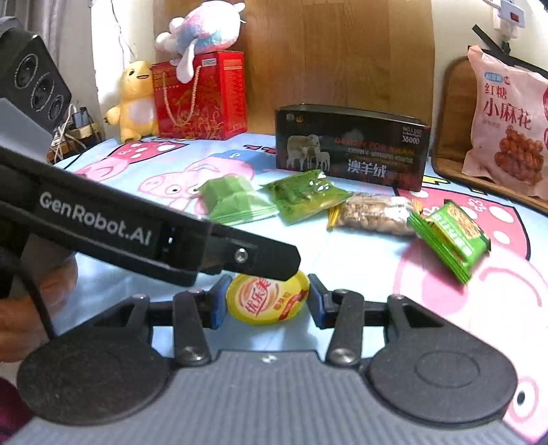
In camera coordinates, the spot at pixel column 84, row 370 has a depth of forty-one millimetres.
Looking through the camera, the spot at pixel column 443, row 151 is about four hundred four millimetres away.
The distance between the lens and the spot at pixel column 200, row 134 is five hundred thirty-seven millimetres.
